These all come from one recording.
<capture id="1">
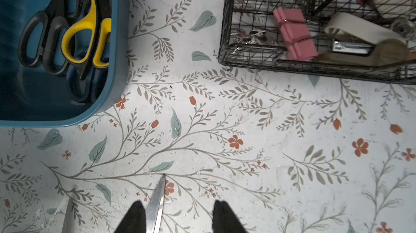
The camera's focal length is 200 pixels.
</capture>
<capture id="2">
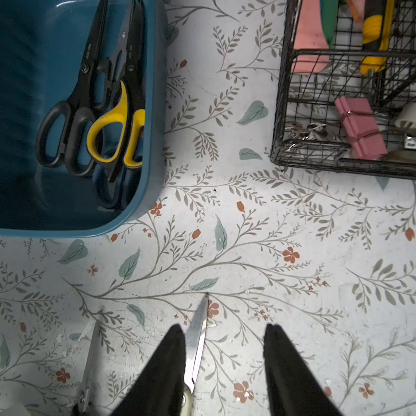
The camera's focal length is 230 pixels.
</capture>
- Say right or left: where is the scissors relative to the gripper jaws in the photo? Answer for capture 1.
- left
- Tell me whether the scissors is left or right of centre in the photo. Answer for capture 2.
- left
